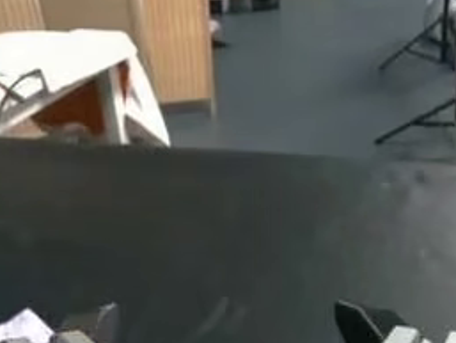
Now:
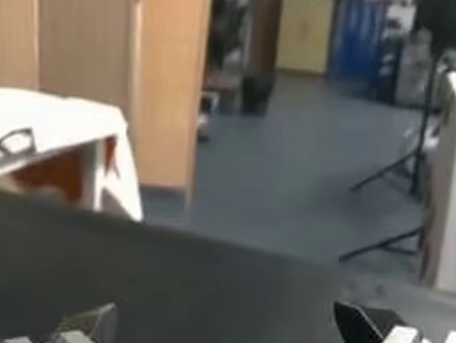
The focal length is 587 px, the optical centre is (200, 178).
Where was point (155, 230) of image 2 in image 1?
[179, 153]
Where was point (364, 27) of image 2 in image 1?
out of view
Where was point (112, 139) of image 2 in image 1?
[124, 64]
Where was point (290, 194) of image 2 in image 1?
[317, 85]
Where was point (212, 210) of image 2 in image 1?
[240, 116]
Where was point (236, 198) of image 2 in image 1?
[263, 99]
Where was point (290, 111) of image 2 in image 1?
out of view
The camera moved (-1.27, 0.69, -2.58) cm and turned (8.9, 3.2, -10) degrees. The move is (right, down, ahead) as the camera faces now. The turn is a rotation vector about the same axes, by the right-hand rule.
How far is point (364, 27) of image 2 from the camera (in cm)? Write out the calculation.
In image 1: out of view, so can't triangulate
Depth by eye ~ 773.2 cm
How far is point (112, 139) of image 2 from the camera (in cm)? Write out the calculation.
In image 1: (124, 64)
Lens distortion: small
Without the rotation = (124, 64) rotated by (-8.9, -3.2, 10) degrees = (105, 142)
Shift in x = 105 - 112 = -7 px, too small to triangulate
Depth by eye ~ 141.1 cm
